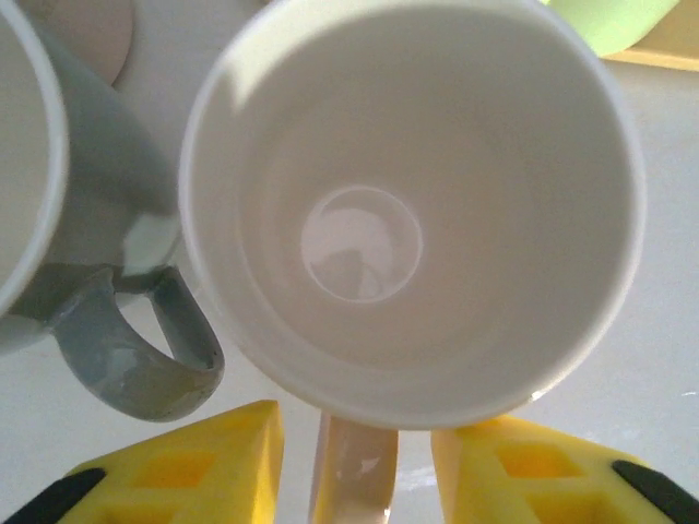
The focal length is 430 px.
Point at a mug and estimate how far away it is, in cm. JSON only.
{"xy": [413, 190], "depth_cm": 14.1}
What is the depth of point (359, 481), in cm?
8.7
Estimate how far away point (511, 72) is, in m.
0.083
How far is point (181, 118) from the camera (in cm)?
17.2
